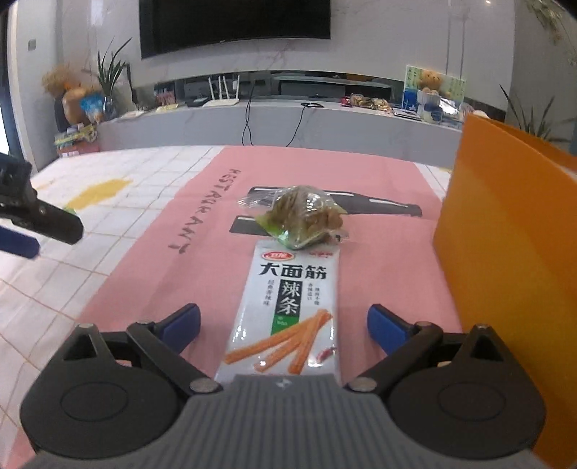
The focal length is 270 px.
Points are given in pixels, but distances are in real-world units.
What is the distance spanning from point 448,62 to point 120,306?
5.678 ft

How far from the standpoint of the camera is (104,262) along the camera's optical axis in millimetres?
181

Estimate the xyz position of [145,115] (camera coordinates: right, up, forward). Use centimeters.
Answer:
(-84.3, 76.7, 133.6)

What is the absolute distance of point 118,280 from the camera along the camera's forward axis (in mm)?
166

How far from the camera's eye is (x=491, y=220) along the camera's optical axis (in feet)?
0.38

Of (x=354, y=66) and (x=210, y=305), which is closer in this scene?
(x=210, y=305)

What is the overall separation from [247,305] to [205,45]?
5.581 ft

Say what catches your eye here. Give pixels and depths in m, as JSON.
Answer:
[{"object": "white spicy-strip packet", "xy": [289, 307], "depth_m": 0.144}, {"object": "orange box", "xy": [505, 260], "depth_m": 0.103}]

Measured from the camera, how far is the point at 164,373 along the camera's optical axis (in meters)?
0.06

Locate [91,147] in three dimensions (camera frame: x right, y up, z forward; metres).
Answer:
(-1.362, 0.674, 1.450)

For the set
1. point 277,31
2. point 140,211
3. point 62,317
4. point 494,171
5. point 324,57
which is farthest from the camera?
point 324,57

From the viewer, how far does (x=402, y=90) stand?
1259 mm

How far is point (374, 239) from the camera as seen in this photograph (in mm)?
201

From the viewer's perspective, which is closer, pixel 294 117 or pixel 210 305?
pixel 210 305

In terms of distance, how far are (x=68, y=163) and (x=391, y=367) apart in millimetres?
642

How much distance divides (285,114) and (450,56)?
3.404ft

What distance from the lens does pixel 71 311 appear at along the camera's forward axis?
0.14 meters

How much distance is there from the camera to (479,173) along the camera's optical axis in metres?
0.13
